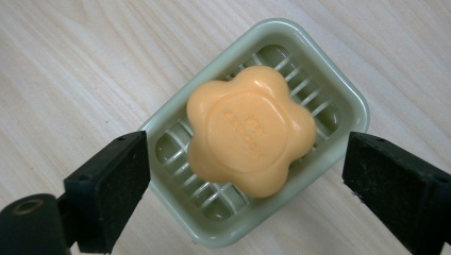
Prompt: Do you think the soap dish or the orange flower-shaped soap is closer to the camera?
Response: The orange flower-shaped soap

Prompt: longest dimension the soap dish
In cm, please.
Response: 12.1 centimeters

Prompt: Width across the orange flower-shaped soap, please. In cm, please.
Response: 5.8 centimeters

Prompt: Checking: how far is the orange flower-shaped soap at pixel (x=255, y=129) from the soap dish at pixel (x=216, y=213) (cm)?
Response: 6.5 centimeters

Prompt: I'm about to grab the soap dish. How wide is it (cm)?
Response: 8.6 centimeters

